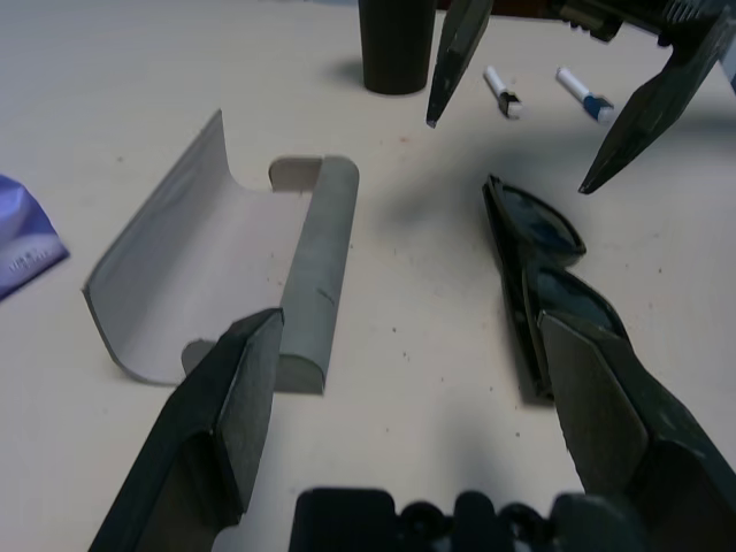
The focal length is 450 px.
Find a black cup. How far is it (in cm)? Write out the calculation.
Pixel: (397, 28)
Endpoints: (362, 47), (430, 47)
Size in the image = 430 - 362 = 68 px
Real size ≈ 5.9 cm
Depth = focal length · real size / size in the image = 450 · 5.9 / 68 = 39.0 cm
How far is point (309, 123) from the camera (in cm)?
36.7
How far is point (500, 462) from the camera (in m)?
0.154
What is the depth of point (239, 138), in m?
0.350
